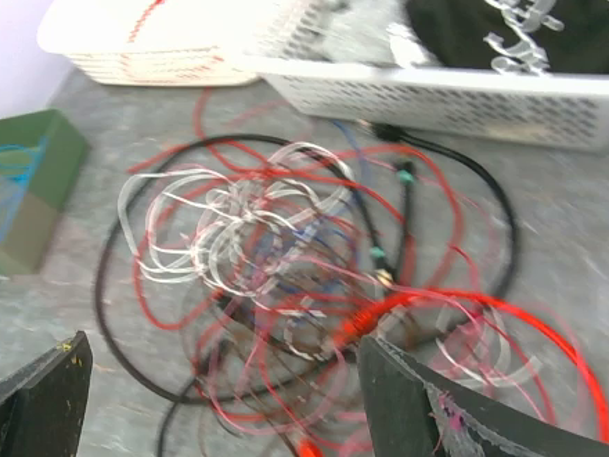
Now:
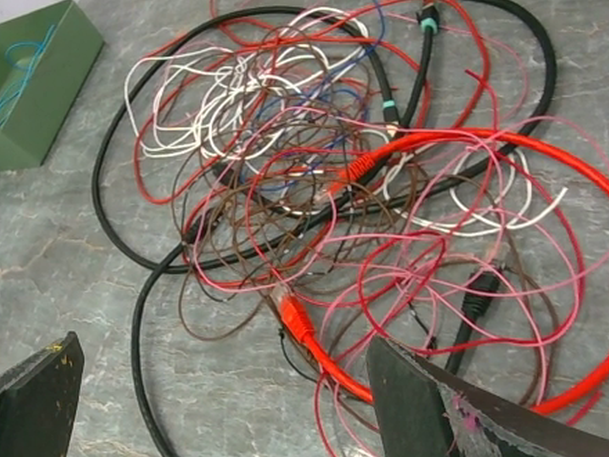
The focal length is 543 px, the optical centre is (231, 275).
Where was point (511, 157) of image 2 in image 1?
[487, 313]
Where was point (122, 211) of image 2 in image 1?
[127, 331]
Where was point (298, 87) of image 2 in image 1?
[291, 224]
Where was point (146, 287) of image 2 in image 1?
[164, 417]
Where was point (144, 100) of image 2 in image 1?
[137, 215]
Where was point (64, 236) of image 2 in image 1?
hidden
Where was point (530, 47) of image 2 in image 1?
[494, 207]
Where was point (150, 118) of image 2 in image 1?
[145, 236]
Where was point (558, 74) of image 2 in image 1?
[518, 235]
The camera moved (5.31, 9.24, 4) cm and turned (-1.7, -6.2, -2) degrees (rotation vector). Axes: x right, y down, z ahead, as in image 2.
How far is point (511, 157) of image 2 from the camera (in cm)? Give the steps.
Match in image 1: (487, 313)
Lens distortion: small
Without the rotation = (487, 313) rotated by (1.7, 6.2, 2) degrees = (561, 309)
Parallax in y = 309 - 157 = 152 px
Pixels from centre = 309 - 275 = 34 px
Depth = (focal length * move down - pixels from centre * move ahead) / parallax = (543 * 9.24 - 34 * 4) / 152 = (5017.32 - 136) / 152 = 4881.32 / 152 = 32.1 cm
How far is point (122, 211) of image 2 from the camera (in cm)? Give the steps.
Match in image 1: (127, 331)
Lens distortion: small
Without the rotation = (127, 331) rotated by (1.7, 6.2, 2) degrees = (186, 311)
Parallax in y = 311 - 211 = 100 px
Pixels from centre = 311 - 275 = 36 px
Depth = (focal length * move down - pixels from centre * move ahead) / parallax = (543 * 9.24 - 36 * 4) / 100 = (5017.32 - 144) / 100 = 4873.32 / 100 = 48.7 cm
